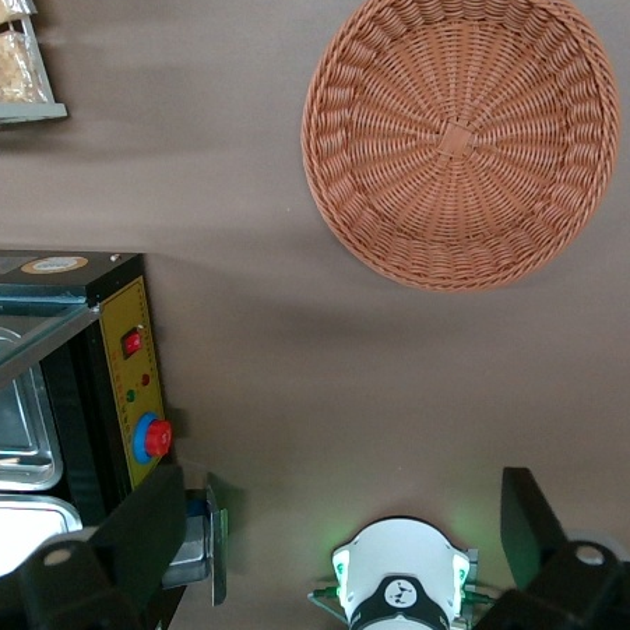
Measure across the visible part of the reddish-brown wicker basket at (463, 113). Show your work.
Real size ≈ 28.9 cm
Edges: (303, 127), (618, 127)
Apparent size = 618 - 303 = 315 px
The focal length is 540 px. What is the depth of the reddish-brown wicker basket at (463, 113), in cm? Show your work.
Distance = focal length · real size / apparent size = 540 · 28.9 / 315 = 49.5 cm
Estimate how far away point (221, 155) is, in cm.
57.5
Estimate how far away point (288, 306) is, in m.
0.633
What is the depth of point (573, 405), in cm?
66.1
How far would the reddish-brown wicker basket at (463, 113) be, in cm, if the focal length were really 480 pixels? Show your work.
Distance = focal length · real size / apparent size = 480 · 28.9 / 315 = 44.0 cm
